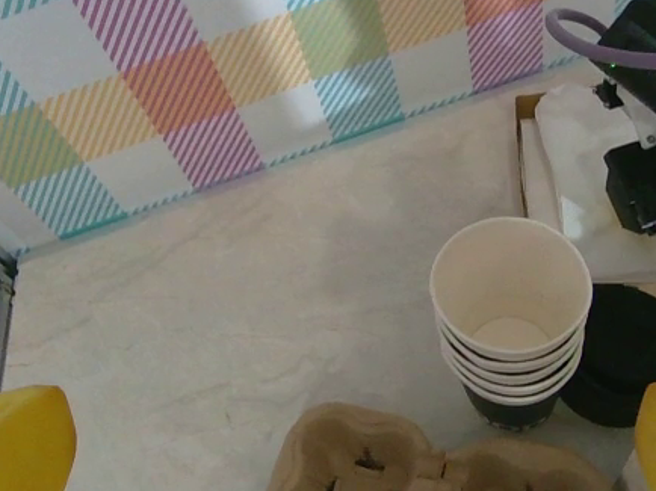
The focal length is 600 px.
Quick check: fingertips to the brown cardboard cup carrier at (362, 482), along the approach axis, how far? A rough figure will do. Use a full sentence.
Looking down the gripper's axis, the fingertips are behind the brown cardboard cup carrier at (362, 482) by 22 centimetres.

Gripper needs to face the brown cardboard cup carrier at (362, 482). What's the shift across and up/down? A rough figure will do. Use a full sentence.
To point right at the brown cardboard cup carrier at (362, 482), I need to shift 1 centimetre to the right and 30 centimetres down.

